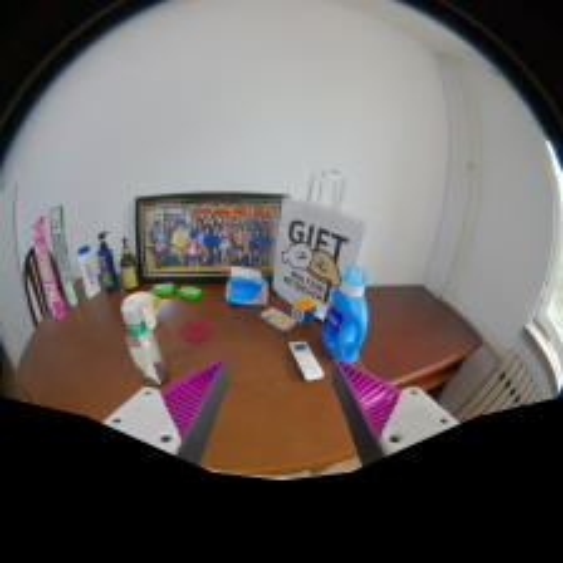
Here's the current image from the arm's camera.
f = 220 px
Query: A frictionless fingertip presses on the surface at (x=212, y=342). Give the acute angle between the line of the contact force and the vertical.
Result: 0°
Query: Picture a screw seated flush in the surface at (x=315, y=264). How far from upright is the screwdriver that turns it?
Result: 88°
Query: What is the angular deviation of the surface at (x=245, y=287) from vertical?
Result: 12°
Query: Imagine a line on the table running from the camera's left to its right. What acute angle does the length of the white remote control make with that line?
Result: 75°
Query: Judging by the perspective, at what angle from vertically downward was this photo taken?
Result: 62°
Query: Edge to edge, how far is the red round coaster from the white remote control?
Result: 0.220 meters
